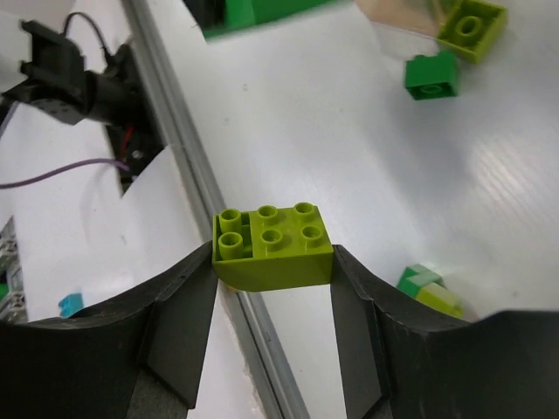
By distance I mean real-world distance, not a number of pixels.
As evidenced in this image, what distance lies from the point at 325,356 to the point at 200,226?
7.58 inches

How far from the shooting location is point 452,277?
0.795ft

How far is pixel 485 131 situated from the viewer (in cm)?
23.7

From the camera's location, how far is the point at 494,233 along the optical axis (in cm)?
23.0

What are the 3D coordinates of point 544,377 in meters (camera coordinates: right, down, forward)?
(0.023, 0.015, 0.030)

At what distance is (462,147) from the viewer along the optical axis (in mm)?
244

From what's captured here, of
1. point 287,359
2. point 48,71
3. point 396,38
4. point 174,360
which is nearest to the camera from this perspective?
point 174,360

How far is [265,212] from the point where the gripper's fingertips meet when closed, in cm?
1.7

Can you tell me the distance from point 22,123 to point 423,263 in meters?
0.871

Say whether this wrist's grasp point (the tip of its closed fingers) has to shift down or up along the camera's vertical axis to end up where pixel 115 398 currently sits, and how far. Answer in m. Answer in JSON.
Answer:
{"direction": "down", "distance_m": 0.018}

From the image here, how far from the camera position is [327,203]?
304mm

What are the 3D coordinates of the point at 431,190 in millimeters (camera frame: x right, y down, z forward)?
(107, -12, 255)

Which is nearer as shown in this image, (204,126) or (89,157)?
(204,126)

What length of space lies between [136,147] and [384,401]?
1.538ft

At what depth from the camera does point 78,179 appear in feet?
1.886

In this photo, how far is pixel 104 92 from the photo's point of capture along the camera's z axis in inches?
16.54

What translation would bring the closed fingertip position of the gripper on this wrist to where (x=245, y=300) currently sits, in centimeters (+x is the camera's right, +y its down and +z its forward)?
(-3.6, 7.6, 19.9)

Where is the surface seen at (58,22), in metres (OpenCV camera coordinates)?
(-0.417, -0.338, 0.618)

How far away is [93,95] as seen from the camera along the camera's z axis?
413 mm

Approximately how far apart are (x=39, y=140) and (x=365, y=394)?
0.813 metres

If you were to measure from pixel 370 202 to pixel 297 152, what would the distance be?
8.8cm

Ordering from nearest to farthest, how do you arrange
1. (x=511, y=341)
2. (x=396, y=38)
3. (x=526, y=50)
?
(x=511, y=341) < (x=526, y=50) < (x=396, y=38)

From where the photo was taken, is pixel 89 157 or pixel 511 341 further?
pixel 89 157

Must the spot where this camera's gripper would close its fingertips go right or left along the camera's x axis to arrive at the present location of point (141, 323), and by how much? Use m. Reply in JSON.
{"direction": "left", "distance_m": 0.025}

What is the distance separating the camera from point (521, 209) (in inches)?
8.75

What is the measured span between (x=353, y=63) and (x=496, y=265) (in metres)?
0.197

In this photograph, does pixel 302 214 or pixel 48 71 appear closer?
pixel 302 214
